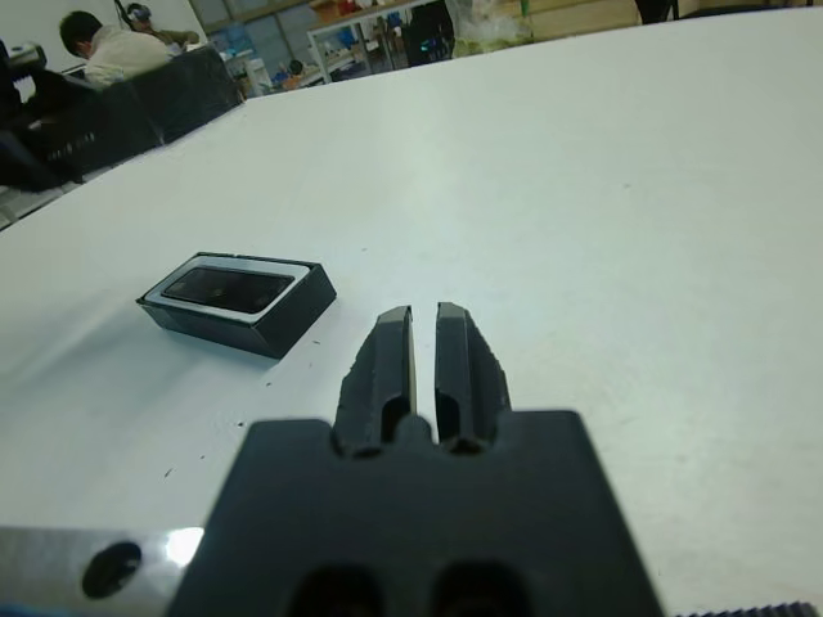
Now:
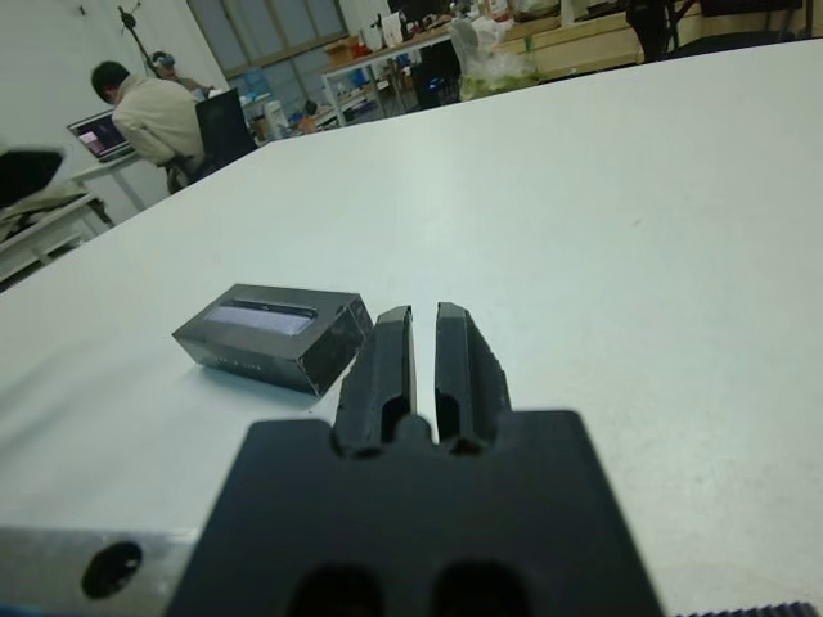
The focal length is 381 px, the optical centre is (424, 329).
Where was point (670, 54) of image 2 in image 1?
[669, 20]
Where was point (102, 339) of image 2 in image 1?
[60, 304]
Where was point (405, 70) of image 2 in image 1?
[396, 30]
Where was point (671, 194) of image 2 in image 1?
[668, 160]
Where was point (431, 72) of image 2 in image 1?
[423, 34]
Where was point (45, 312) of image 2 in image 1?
[5, 276]
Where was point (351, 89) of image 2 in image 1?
[339, 49]
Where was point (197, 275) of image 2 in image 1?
[163, 237]
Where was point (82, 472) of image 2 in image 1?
[32, 443]
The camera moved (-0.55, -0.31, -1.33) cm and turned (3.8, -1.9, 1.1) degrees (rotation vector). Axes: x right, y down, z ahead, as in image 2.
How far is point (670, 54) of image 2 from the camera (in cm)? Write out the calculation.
In image 1: (669, 20)
Lens distortion: too large to triangulate
Depth by eye ~ 161.5 cm
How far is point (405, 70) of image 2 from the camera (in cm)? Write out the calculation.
In image 1: (396, 30)
Lens distortion: small
Corrected for the turn = (396, 30) rotated by (-3.8, 1.9, -1.1) degrees = (404, 70)
Disparity in x = 404 - 405 = -1 px, too small to triangulate
Depth by eye ~ 353.9 cm
